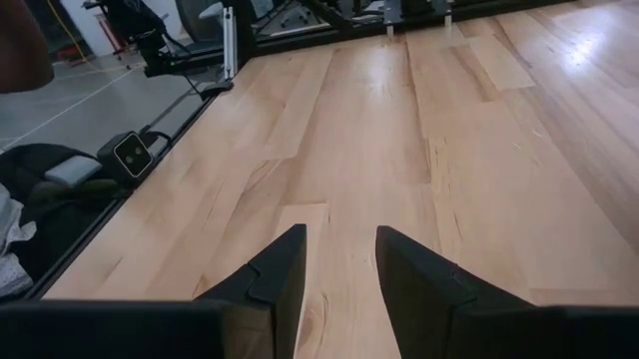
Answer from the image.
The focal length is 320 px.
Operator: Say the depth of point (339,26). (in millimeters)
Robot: roughly 682 mm
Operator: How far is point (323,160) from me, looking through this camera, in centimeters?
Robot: roughly 35 cm
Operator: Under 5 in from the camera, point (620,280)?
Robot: no
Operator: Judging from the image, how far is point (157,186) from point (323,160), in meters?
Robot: roughly 0.20 m
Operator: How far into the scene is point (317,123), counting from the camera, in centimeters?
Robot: roughly 42 cm
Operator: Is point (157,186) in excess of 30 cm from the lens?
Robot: yes
